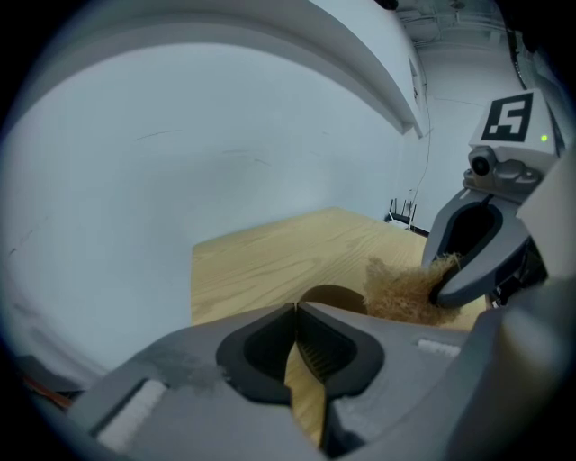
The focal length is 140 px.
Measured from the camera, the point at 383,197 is 95.4 centimetres away.
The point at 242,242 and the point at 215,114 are 33.5 centimetres apart.
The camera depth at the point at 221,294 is 20.5 centimetres.
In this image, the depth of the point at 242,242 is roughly 34.0 centimetres.
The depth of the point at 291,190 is 45.4 centimetres.
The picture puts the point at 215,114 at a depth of 24.4 centimetres.
